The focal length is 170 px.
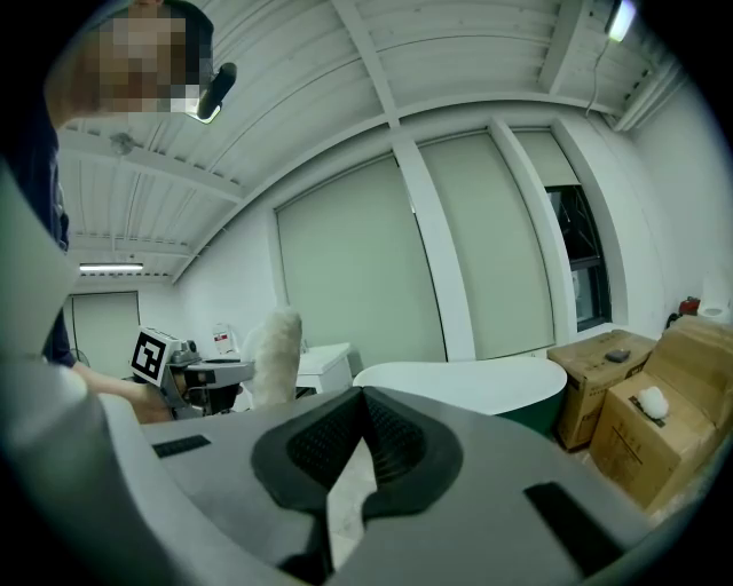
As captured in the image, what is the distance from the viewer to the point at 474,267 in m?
1.21

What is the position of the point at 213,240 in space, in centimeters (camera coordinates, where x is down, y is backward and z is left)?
(-83.6, -203.7, 229.7)

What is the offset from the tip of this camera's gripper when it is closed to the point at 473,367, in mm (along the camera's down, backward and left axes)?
(430, -911, -726)

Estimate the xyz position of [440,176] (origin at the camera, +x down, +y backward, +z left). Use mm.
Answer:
(-1014, -1233, -620)

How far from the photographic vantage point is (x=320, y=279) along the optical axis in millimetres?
1612

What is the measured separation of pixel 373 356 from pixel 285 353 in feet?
4.40

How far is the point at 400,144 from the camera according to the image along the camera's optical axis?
119.3 cm

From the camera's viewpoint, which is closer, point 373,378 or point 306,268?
point 373,378

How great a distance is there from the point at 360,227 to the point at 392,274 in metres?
0.51

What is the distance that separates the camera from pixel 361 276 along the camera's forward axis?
147.9 centimetres

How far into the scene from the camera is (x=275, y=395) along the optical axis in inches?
8.09

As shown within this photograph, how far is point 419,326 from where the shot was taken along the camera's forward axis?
1348mm

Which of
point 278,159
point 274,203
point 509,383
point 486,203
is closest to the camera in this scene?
point 509,383

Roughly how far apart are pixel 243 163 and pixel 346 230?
127.0 centimetres

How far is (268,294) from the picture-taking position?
164.3 cm

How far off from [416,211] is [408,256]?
0.36 m

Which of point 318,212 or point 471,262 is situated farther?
point 318,212

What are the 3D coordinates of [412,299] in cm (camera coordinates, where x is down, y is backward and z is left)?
(2.2, -135.3, -36.5)

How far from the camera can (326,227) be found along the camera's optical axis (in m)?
1.56

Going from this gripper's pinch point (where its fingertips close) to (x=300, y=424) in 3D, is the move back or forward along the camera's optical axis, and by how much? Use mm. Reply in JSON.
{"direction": "back", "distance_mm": 43}

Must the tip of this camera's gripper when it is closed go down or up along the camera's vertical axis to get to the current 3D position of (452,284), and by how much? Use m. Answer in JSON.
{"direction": "up", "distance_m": 0.139}

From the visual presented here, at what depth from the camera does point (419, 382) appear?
3.419 feet

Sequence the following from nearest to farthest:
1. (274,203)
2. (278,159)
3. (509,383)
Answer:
(509,383), (278,159), (274,203)

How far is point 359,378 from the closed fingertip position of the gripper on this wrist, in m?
1.00

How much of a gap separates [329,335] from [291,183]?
1.58 metres

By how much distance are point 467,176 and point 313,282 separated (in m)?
1.68
